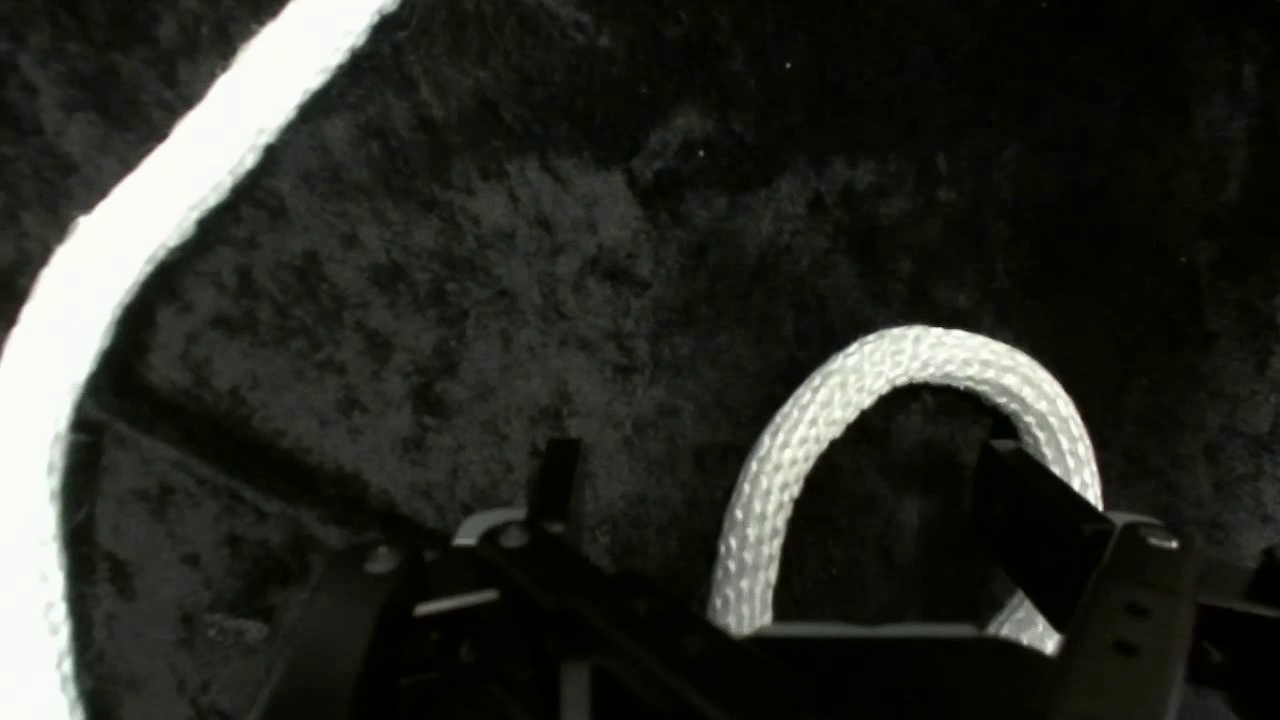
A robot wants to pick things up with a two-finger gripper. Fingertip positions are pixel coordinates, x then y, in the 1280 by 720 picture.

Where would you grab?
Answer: [[806, 308], [874, 467]]

